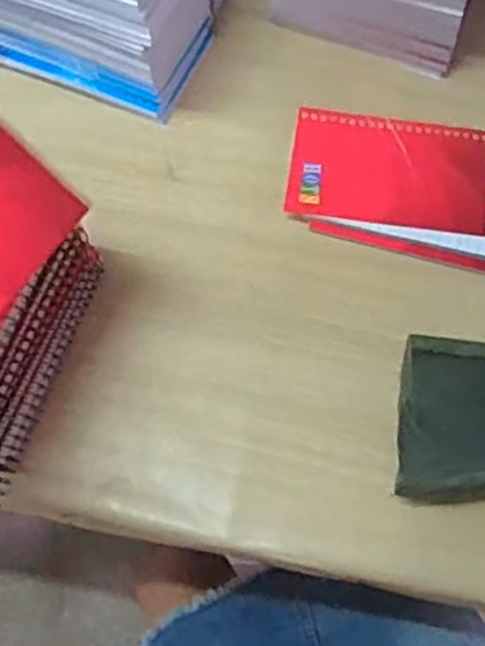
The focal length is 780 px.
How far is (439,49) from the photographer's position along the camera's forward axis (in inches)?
21.92

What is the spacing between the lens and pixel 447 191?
0.510 meters

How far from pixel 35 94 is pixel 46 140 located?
50 mm

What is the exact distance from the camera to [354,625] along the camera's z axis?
25.54 inches

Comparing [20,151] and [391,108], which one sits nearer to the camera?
[20,151]

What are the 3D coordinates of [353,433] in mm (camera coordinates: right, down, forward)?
(68, 67, 468)

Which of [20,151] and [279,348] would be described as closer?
[20,151]

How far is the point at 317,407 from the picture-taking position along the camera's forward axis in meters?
0.477

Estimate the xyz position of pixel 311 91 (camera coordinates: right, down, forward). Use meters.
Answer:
(0.052, -0.169, 0.568)

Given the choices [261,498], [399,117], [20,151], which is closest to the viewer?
[20,151]

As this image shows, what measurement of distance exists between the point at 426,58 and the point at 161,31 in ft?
0.642

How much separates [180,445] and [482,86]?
338mm

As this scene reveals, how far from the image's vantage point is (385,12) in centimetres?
54.1

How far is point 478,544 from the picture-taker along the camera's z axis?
443 millimetres

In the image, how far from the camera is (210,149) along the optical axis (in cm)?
55.4

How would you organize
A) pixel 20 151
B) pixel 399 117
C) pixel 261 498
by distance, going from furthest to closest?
1. pixel 399 117
2. pixel 261 498
3. pixel 20 151

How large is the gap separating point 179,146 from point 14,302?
201mm

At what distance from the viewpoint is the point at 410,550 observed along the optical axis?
1.458 ft

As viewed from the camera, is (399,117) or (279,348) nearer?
(279,348)

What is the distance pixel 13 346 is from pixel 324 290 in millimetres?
195

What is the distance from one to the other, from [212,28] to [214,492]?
34.1cm

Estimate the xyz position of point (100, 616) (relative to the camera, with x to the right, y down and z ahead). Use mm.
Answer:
(-237, 498, 1336)

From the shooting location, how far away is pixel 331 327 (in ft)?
1.625
